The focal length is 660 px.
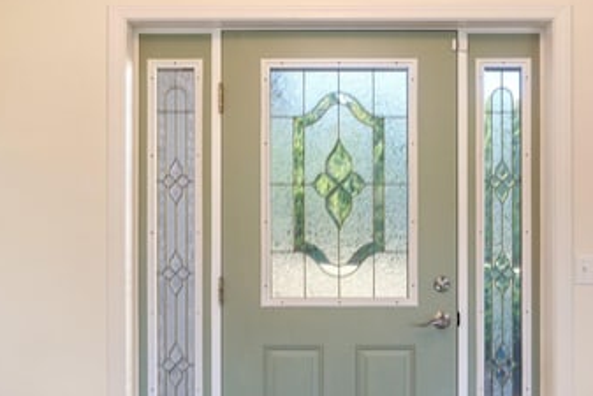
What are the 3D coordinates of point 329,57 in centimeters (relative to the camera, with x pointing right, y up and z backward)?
(13, 52, -250)

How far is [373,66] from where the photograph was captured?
2.50 meters

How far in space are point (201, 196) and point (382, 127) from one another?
0.73m

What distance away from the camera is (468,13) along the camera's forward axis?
7.77 ft

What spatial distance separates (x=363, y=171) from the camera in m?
2.49

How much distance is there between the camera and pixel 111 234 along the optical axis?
2.40 meters

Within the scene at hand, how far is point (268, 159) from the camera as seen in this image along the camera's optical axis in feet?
8.23

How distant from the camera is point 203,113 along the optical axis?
253 cm

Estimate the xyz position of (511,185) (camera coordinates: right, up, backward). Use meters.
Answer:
(0.81, 0.05, -2.46)

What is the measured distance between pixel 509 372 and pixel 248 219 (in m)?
1.14

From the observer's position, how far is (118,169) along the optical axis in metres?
2.41

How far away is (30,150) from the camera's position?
2435 millimetres

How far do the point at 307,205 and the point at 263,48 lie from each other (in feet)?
1.99

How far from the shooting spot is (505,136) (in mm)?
2475

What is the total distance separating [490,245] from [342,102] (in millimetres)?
775

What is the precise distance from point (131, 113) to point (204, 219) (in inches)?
18.6

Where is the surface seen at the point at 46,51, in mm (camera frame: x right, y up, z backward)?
(-889, 518, -2443)

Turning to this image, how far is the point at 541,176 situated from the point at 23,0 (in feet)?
6.51
